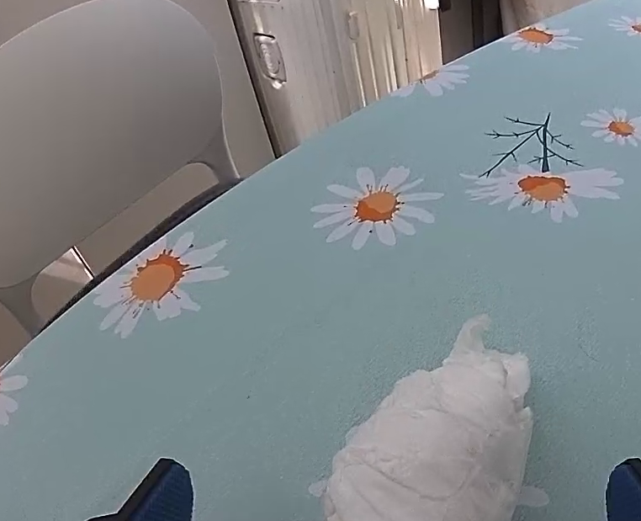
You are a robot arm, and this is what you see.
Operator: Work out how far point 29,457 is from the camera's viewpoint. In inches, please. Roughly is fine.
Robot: 7 in
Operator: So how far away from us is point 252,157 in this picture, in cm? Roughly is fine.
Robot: 120 cm
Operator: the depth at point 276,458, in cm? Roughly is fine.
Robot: 15 cm
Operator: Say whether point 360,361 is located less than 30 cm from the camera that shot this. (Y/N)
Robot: Y
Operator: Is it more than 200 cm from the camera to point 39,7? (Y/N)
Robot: N
